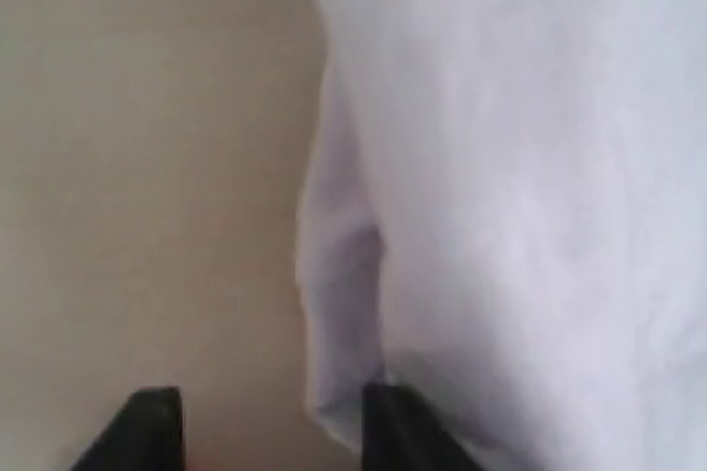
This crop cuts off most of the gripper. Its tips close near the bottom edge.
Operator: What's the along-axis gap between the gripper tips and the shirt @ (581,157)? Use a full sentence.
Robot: Counting only the direction the gripper points, the shirt @ (581,157) is ahead of the jaw tips by 2.9 centimetres.
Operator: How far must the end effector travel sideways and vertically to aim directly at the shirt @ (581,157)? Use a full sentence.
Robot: The planar move that aligns the end effector with the shirt @ (581,157) is 4.8 centimetres to the right and 3.4 centimetres up.
